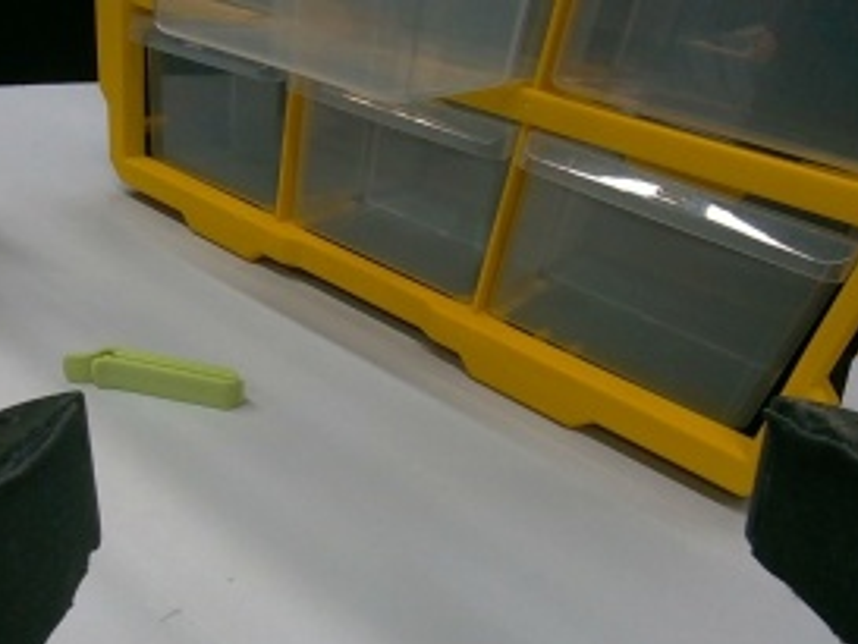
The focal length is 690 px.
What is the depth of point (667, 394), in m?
0.265
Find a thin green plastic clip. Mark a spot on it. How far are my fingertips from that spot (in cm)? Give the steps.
Where the fingertips would meet: pixel (417, 416), depth ≈ 11.2 cm
Thin green plastic clip: pixel (130, 369), depth ≈ 25.5 cm
Forward = object depth - fingertip depth = 25.5 - 11.2 = 14.3 cm
Right of the fingertips ≈ -9.6 cm
Down from the fingertips ≈ -0.9 cm
Total distance = √(forward² + right² + down²) = √(14.3² + (-9.6)² + (-0.9)²) = 17.2 cm
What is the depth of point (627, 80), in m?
0.234
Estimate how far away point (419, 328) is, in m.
0.337
